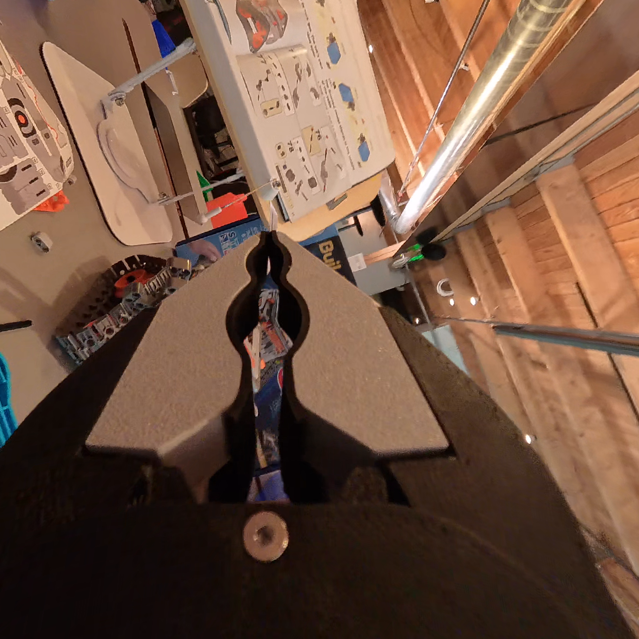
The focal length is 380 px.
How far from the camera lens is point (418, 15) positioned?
14.596 ft

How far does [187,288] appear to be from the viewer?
0.097m

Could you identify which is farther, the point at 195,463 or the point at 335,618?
the point at 195,463

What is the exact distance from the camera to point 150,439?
0.065 m

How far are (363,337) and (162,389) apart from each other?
4.4 cm

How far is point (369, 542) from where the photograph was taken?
5.4 centimetres

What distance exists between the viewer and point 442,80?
447.5 centimetres

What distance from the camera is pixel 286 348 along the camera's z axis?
0.498m

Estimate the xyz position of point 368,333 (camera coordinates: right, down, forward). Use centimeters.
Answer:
(1.0, 0.2, 9.1)

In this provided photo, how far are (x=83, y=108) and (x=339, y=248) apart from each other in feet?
1.136

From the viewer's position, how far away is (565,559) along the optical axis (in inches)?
2.37

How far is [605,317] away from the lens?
3.372 metres

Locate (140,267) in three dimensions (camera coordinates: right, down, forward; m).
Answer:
(-0.170, -0.050, 0.337)

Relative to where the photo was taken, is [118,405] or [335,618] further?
[118,405]

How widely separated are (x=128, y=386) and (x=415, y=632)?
0.186 feet

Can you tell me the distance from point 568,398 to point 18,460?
535.3cm

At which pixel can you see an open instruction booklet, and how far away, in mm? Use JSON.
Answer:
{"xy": [297, 73], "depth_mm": 420}

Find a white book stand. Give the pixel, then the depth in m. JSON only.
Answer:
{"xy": [110, 137], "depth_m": 0.396}

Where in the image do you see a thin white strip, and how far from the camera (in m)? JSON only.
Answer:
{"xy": [273, 213], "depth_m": 0.426}

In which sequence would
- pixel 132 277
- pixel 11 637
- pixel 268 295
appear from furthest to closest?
pixel 268 295 → pixel 132 277 → pixel 11 637
